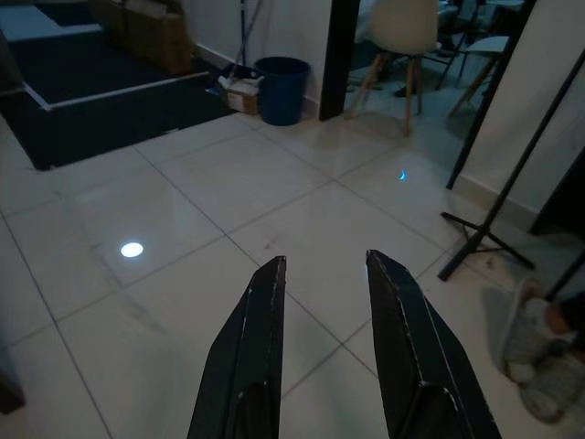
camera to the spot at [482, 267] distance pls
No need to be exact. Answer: 124 centimeters
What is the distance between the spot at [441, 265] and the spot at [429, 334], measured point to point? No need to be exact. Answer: 124 centimeters
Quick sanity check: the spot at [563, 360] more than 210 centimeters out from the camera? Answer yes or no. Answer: no
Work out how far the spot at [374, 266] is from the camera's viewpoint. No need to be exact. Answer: 10 centimeters
